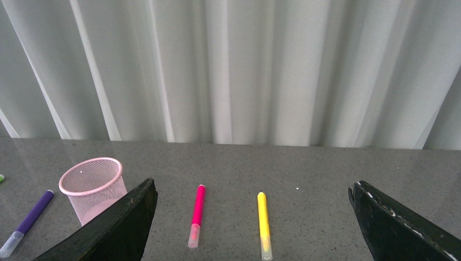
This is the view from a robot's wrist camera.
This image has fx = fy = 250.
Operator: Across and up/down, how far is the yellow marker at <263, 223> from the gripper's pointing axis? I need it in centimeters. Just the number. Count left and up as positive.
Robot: -5, -26
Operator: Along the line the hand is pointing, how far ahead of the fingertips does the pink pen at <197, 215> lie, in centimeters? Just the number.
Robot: 23
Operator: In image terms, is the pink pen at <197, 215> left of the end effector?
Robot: yes
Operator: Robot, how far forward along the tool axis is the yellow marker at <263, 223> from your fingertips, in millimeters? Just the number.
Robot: 206
